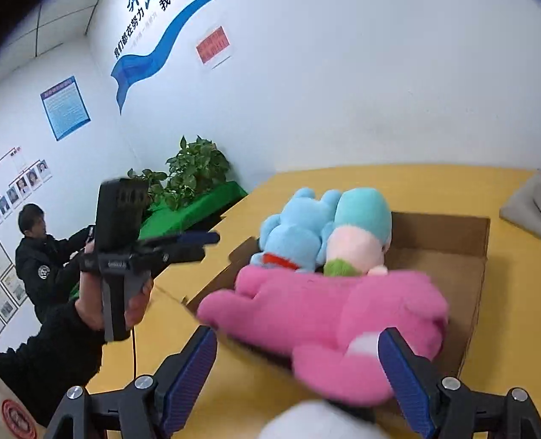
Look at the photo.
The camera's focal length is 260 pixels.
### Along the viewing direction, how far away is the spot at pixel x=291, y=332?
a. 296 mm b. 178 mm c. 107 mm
a. 296 mm

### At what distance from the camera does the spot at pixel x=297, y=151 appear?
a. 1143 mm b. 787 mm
a. 1143 mm

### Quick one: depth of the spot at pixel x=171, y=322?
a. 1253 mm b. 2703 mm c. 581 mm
c. 581 mm

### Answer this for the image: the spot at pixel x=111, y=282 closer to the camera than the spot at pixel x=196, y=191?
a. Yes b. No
a. Yes

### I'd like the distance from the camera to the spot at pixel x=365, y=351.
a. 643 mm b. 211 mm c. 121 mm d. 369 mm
b. 211 mm

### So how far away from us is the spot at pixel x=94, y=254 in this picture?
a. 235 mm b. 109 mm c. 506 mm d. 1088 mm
a. 235 mm

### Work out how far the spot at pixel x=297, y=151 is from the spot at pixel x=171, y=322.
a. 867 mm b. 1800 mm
a. 867 mm

